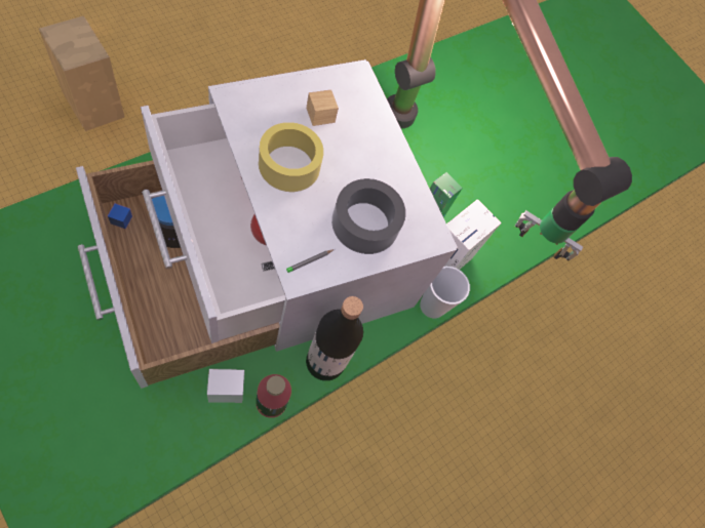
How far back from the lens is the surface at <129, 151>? 236 cm
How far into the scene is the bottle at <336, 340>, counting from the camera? 97 cm
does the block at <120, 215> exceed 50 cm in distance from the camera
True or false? true
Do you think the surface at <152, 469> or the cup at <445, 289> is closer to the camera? the surface at <152, 469>
